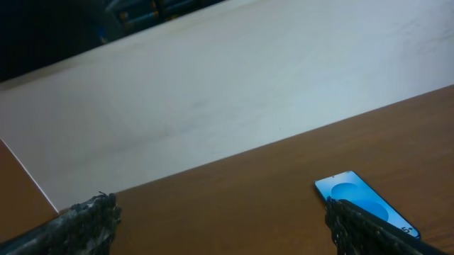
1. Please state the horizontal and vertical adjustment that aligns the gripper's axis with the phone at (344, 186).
Right by 19.9 cm, down by 19.0 cm
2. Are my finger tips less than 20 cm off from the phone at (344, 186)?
Nope
